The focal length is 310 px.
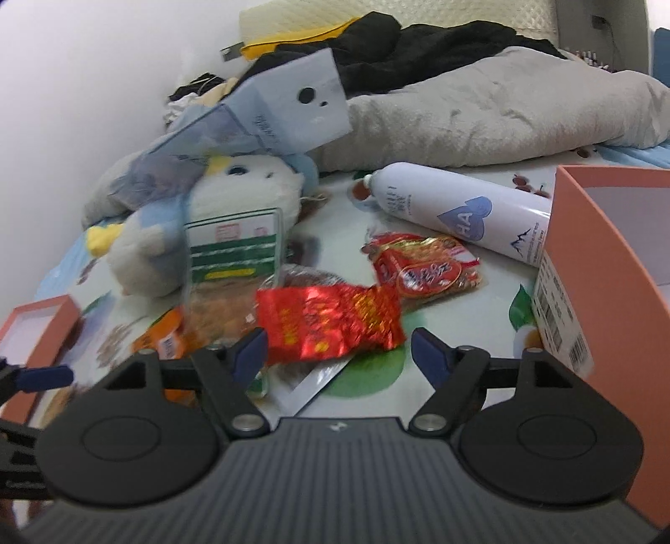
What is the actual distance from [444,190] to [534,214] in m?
0.085

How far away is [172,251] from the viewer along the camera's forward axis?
0.267 metres

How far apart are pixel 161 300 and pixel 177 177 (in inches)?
5.53

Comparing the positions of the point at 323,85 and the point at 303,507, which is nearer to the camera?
the point at 303,507

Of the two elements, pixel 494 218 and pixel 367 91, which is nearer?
pixel 494 218

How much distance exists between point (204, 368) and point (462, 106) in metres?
0.464

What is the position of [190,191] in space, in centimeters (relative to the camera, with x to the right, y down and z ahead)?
(-16.0, -7.3, 29.9)

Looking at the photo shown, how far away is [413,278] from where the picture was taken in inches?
9.36

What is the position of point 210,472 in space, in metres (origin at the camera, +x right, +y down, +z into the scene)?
(-0.023, 0.037, 0.041)

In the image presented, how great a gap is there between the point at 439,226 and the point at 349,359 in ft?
0.481

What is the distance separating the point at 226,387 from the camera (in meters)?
0.069

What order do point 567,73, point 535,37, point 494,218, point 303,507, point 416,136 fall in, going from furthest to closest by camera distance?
point 535,37 → point 567,73 → point 416,136 → point 494,218 → point 303,507

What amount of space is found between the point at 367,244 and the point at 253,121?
167 mm

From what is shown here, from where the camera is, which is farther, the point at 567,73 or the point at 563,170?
the point at 567,73

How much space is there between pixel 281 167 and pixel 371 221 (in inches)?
4.46

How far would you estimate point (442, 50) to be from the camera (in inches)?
20.00

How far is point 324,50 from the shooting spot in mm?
233

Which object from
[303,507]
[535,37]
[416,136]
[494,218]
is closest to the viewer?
[303,507]

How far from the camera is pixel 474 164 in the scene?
36.5 cm

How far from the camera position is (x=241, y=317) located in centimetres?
22.0

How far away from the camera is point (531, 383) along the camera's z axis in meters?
0.063

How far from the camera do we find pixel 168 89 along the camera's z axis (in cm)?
142.0

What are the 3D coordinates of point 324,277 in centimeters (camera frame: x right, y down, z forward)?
(-1.3, 1.5, 25.5)
